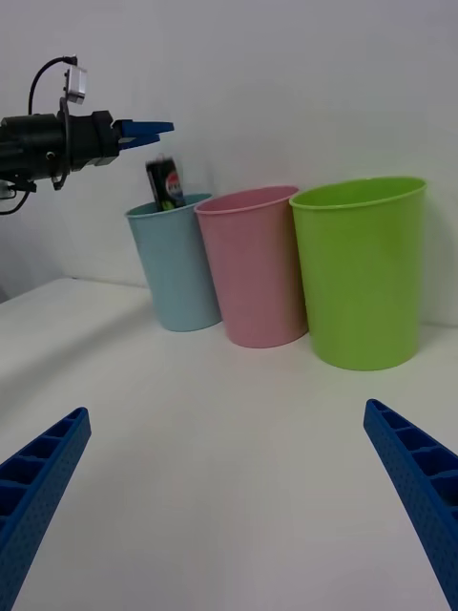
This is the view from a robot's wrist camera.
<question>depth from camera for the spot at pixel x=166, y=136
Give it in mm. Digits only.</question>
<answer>665</answer>
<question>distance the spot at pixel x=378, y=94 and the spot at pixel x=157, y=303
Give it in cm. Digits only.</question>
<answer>44.7</answer>
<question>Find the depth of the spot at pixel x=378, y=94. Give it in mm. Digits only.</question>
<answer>444</answer>
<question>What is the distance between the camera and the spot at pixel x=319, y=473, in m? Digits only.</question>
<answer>0.351</answer>
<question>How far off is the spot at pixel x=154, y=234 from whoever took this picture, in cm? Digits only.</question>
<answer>57.6</answer>
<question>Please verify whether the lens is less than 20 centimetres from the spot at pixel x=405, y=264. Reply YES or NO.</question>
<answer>NO.</answer>
